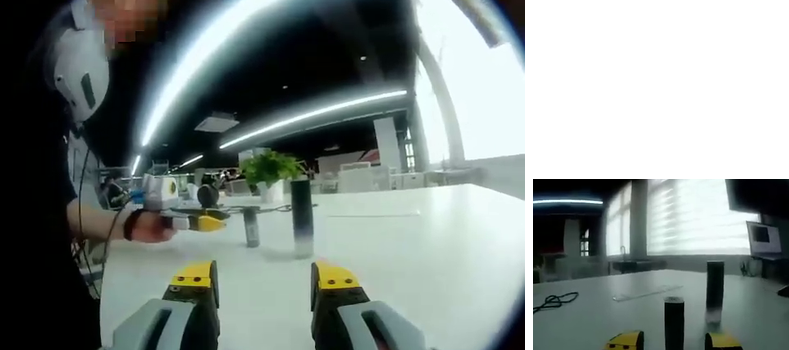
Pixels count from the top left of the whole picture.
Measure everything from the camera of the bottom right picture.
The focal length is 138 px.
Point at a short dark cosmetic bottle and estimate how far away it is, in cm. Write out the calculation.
Location: (674, 326)
Edges: (664, 327), (684, 327)
Size in pixels = 684 - 664 = 20 px
True size ≈ 2.3 cm
Depth = focal length · true size / size in pixels = 138 · 2.3 / 20 = 15.9 cm
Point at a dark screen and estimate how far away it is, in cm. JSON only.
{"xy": [760, 191], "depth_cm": 66.1}
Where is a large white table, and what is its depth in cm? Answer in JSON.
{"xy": [768, 332], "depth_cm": 18.1}
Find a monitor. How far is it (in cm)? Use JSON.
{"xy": [764, 240], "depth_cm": 78.6}
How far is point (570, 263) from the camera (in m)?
1.008
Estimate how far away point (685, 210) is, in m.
1.614
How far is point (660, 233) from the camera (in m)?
2.001
